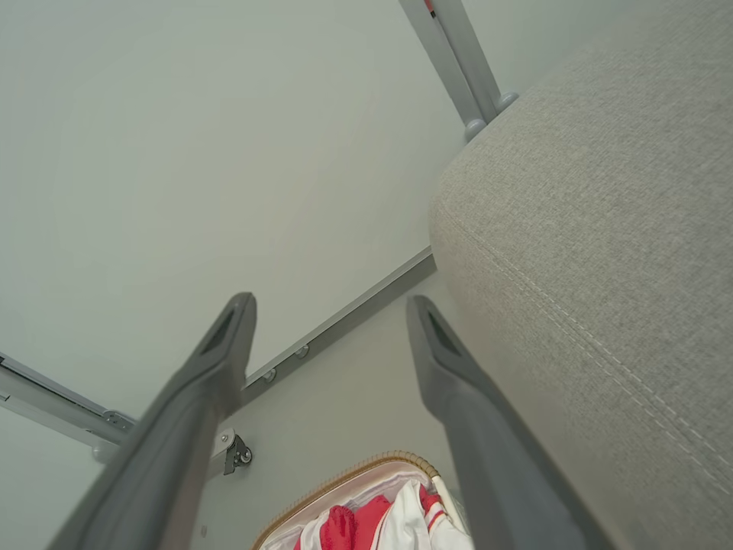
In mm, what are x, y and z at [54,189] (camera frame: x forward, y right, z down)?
(533, -500, -139)

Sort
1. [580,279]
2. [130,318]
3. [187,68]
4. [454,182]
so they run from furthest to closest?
[130,318] → [187,68] → [454,182] → [580,279]

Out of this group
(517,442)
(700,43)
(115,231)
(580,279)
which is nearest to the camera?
(517,442)

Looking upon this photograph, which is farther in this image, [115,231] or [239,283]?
[239,283]

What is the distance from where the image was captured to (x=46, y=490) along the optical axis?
0.56 metres

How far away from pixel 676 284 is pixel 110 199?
0.70 metres

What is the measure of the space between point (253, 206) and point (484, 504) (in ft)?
2.10

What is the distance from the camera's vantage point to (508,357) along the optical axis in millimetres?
310

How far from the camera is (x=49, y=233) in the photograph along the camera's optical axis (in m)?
0.56

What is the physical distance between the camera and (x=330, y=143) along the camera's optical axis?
626 millimetres

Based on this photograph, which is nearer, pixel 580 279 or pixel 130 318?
pixel 580 279

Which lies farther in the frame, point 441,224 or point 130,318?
point 130,318

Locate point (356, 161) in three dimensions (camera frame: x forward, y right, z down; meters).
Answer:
(0.652, -0.018, -0.197)

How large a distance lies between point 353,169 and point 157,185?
0.34 meters

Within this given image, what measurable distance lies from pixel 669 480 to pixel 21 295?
880 mm

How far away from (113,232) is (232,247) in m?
0.21

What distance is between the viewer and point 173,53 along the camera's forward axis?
19.62 inches

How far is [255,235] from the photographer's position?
67.1 cm

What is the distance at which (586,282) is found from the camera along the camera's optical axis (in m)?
0.24

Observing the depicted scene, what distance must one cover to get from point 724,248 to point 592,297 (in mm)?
61

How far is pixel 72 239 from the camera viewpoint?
0.58 m

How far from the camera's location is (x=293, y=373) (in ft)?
2.88

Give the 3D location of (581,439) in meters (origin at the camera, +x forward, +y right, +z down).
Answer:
(0.239, 0.129, 0.099)
